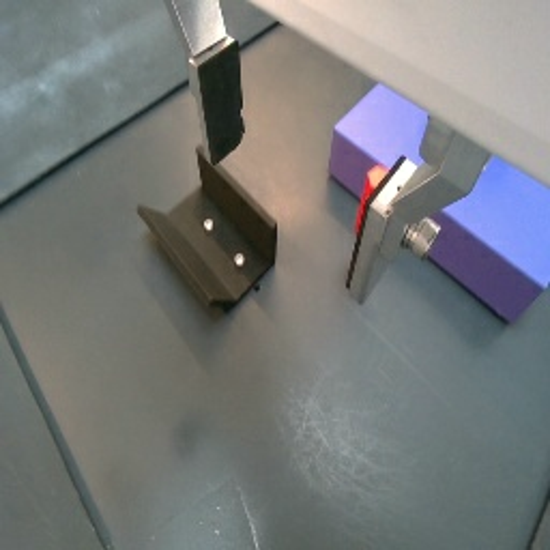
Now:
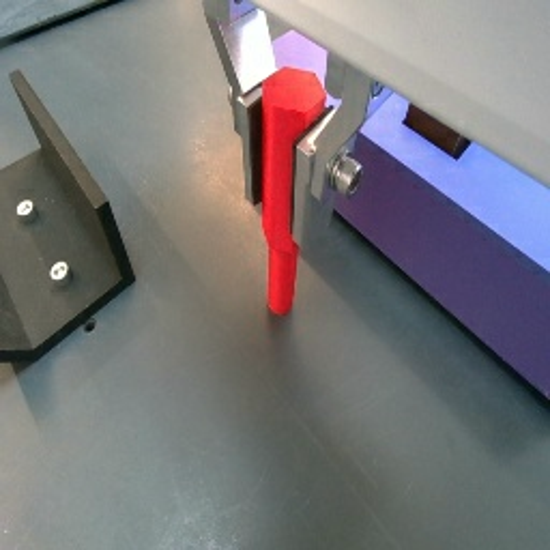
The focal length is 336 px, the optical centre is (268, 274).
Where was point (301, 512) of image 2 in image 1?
[379, 368]
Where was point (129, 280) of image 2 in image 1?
[273, 262]
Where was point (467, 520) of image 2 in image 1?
[457, 370]
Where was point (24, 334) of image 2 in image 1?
[228, 292]
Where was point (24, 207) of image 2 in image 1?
[206, 223]
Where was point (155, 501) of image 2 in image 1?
[310, 366]
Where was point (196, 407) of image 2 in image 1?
[321, 325]
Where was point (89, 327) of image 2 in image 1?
[256, 288]
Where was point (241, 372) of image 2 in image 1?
[341, 308]
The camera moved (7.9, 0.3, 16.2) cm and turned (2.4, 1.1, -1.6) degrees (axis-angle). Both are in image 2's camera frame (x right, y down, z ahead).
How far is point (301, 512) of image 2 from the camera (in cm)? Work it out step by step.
In image 1: (379, 368)
Lens distortion: small, but non-square pixels can throw off triangulation
Depth ≈ 14.5 cm
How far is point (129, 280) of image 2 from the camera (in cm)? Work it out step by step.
In image 1: (273, 262)
Lens distortion: small
With the camera's turn undone = (273, 262) rotated by (-2.4, -1.1, 1.6) degrees = (267, 276)
Parallax in x = 267 - 129 = 138 px
Pixels from centre = 267 - 268 = -1 px
Depth = (focal length × move right - pixels from centre × move ahead) / parallax = (336 × 7.9 - (-1) × 16.2) / 138 = (2654.4 - (-16.2)) / 138 = 2670.6 / 138 = 19.4 cm
